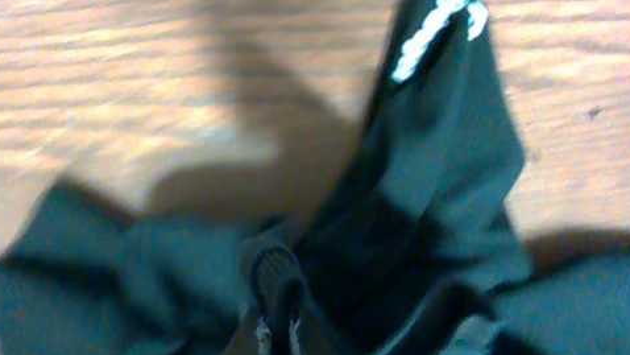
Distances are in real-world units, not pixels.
measured distance the spot at (24, 155) to the spot at (158, 126) = 79 mm
viewer distance to the spot at (131, 37) = 227 mm
range to the spot at (494, 83) = 224 mm
the spot at (19, 296) depth (from camera) = 211 mm
depth at the spot at (115, 252) = 219 mm
